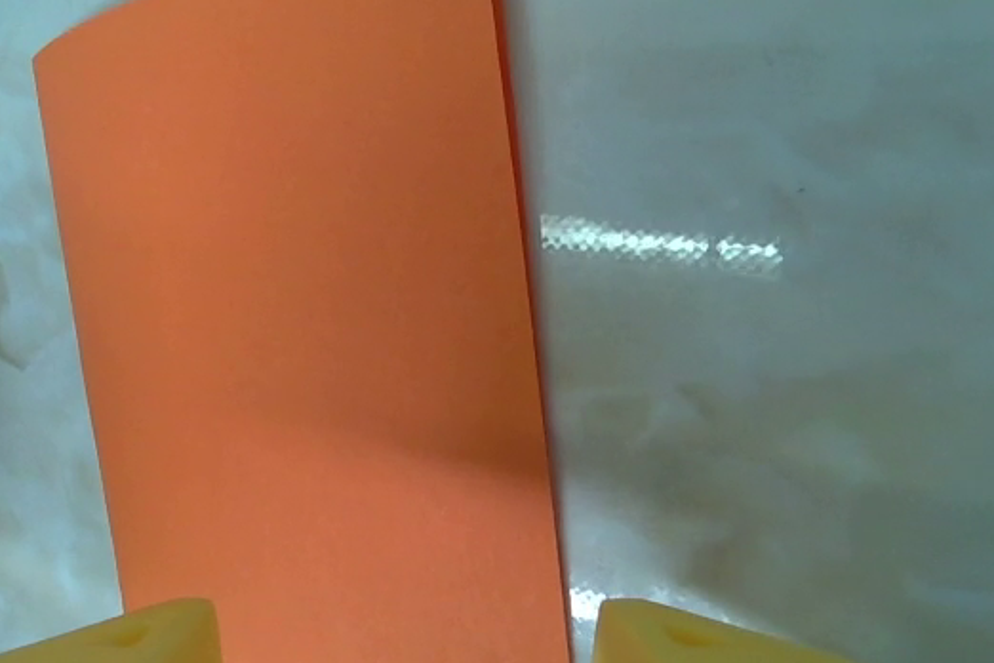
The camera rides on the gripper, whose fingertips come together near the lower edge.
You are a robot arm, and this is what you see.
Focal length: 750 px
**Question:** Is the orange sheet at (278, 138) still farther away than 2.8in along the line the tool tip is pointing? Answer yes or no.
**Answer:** no

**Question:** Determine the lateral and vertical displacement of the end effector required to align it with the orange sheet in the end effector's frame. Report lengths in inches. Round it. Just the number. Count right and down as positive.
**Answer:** -1, -2

